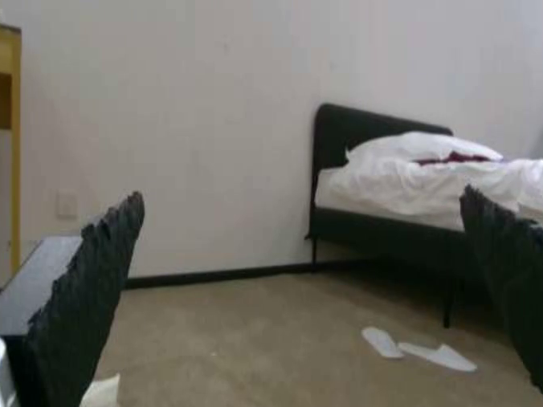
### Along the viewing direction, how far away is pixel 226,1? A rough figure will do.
~2.2 meters

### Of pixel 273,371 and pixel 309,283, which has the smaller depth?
pixel 273,371

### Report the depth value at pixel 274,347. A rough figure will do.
~1.4 meters

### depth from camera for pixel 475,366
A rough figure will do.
~1.3 meters

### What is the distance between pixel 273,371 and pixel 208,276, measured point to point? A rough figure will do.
~1.0 meters

